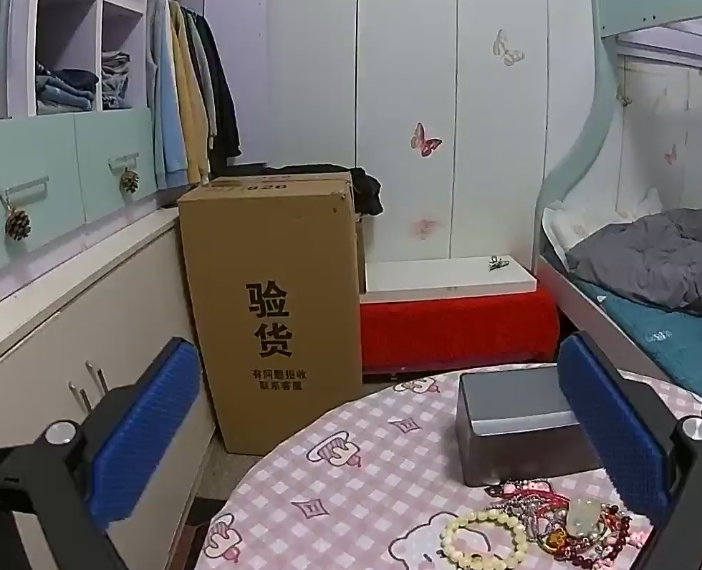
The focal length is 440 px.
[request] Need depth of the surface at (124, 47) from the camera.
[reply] 98.4 centimetres.
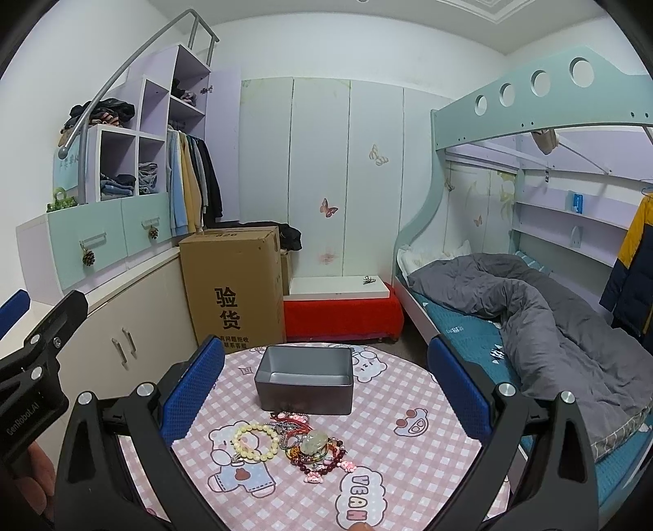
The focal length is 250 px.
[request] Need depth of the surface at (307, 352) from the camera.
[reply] 41.1 centimetres.
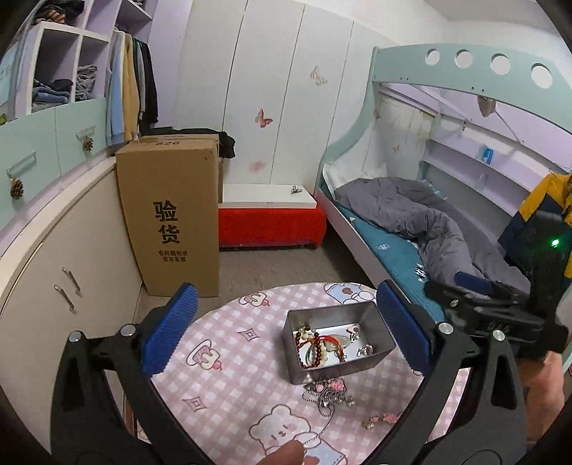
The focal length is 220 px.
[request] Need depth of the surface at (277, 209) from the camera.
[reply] 142.9 centimetres.
